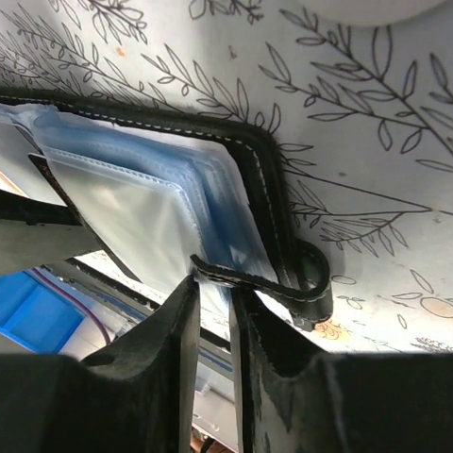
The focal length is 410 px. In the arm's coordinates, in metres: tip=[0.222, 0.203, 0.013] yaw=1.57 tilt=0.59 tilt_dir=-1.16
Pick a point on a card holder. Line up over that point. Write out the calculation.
Card holder: pixel (299, 290)
Spot straight below the gripper: (228, 259)
Gap right in the image ≈ 0.028 m
Gap up in the image ≈ 0.024 m (measured parallel to the ground, though from here the point appears below the landing spot)
Image right, in the arm's axes = (cos(yaw), sin(yaw)) = (cos(1.57), sin(1.57)) = (0.001, 1.000)
Image up, in the arm's axes = (-sin(yaw), cos(yaw)) = (-1.000, 0.001)
Move = gap right × image right + gap up × image up = 0.028 × (0.001, 1.000) + 0.024 × (-1.000, 0.001) = (-0.024, 0.028) m
New position = tip + move = (0.222, 0.203) + (-0.024, 0.028) = (0.198, 0.231) m
Distance to move = √((-0.024)² + 0.028²) = 0.037 m
Already lined up (within 0.02 m)? 0.037 ≥ 0.02, so no
